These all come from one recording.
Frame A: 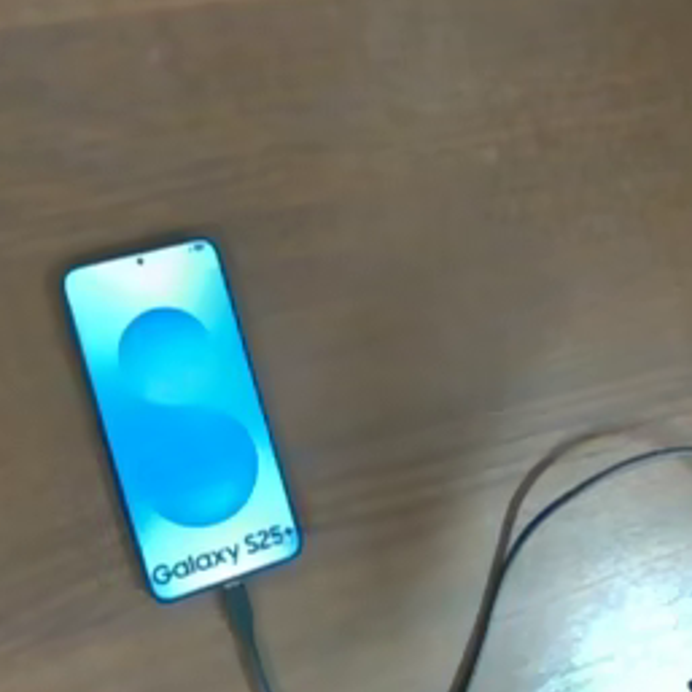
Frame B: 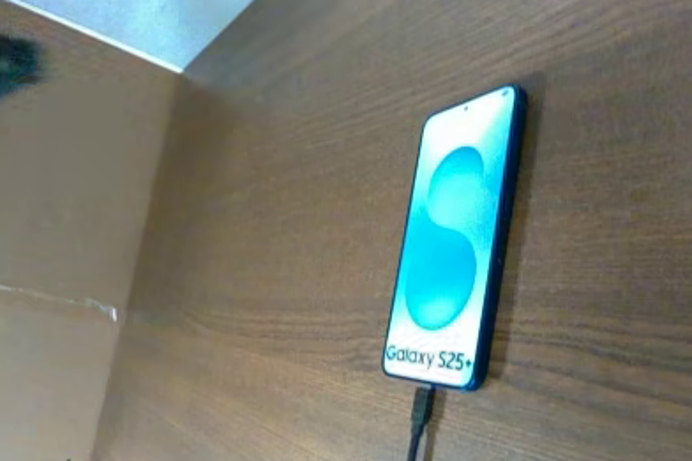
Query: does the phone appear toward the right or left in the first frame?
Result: left
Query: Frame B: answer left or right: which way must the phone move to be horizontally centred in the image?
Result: left
